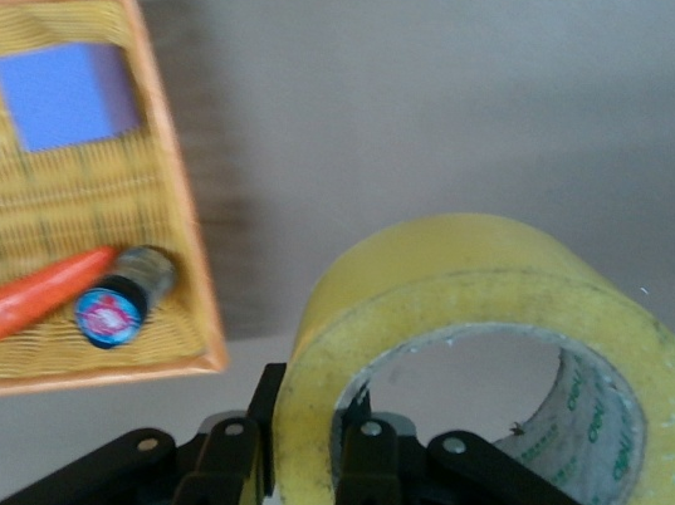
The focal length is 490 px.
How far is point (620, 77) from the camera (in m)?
0.387
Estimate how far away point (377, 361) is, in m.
0.117
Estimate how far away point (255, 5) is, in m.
0.363
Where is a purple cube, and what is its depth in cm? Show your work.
Pixel: (68, 93)
Opposite edges: (56, 45), (75, 144)
Span in pixels = √((75 − 56)² + (144 − 45)²) = 101 px
Actual span ≈ 6.2 cm
Distance from the camera = focal length × actual span ÷ span in pixels = 490 × 6.2 ÷ 101 = 30.1 cm
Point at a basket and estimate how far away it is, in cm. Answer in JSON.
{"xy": [18, 210], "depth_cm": 39.8}
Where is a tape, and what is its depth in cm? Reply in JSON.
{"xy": [619, 432], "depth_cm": 13.0}
